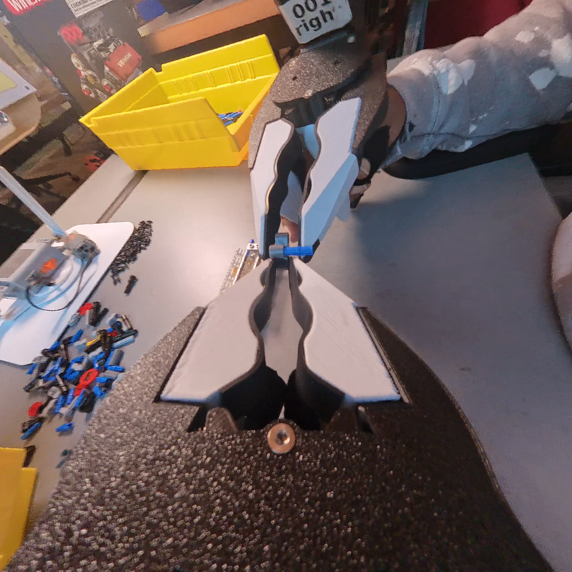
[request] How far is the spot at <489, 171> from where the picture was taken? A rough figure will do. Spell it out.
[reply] Twenty-six centimetres.
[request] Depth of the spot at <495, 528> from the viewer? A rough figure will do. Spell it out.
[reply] Four centimetres.
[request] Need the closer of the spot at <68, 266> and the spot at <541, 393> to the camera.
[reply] The spot at <541, 393>.
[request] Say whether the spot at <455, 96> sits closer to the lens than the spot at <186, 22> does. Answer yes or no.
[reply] Yes.
